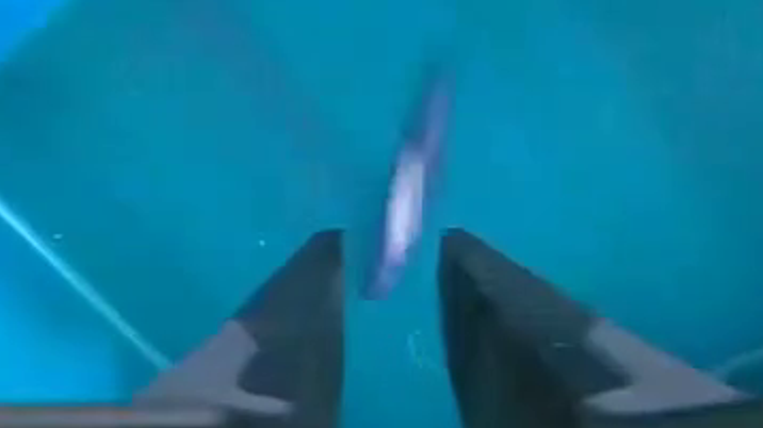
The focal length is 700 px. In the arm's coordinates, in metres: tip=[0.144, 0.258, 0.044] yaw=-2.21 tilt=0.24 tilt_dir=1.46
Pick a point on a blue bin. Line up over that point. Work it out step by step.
Blue bin: at (86, 107)
Spot straight below the gripper: (429, 121)
Error right in the picture ≈ -0.081 m
Error up in the picture ≈ -0.003 m
Picture right, in the arm's axes = (cos(yaw), sin(yaw)) = (cos(-2.21), sin(-2.21)) = (-0.597, -0.803)
Picture up, in the arm's axes = (-sin(yaw), cos(yaw)) = (0.803, -0.597)
Move = error right * picture right + error up * picture up = -0.081 * (-0.597, -0.803) + (-0.003) * (0.803, -0.597) = (0.046, 0.067) m
New position = tip + move = (0.144, 0.258) + (0.046, 0.067) = (0.190, 0.325) m
Distance to move = sqrt(0.046^2 + 0.067^2) = 0.081 m
Lined up to begin with (within 0.02 m)? 0.081 >= 0.02, so no
